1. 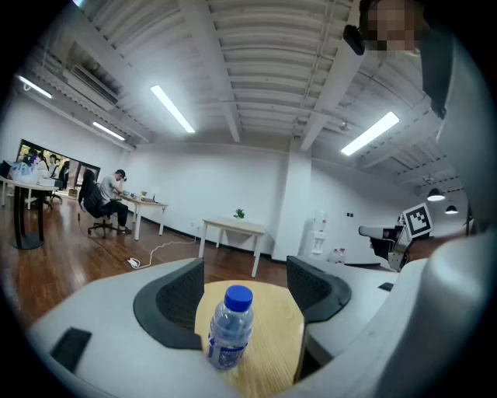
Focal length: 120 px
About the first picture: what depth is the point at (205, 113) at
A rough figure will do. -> ~7 feet
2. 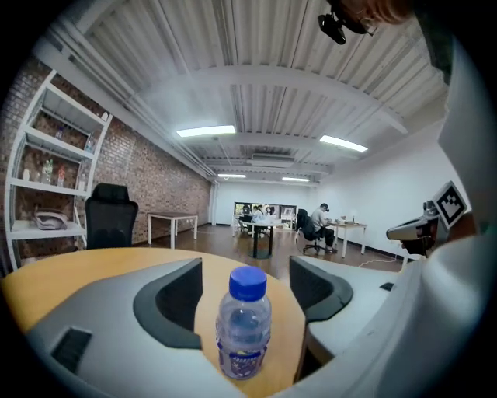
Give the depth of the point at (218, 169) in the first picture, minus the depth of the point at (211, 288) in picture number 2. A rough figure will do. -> 8 feet
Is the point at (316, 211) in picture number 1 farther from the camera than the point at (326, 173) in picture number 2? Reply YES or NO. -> NO
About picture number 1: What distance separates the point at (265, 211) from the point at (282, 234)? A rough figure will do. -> ~2 feet
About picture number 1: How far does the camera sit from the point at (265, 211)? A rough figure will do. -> ~9 feet
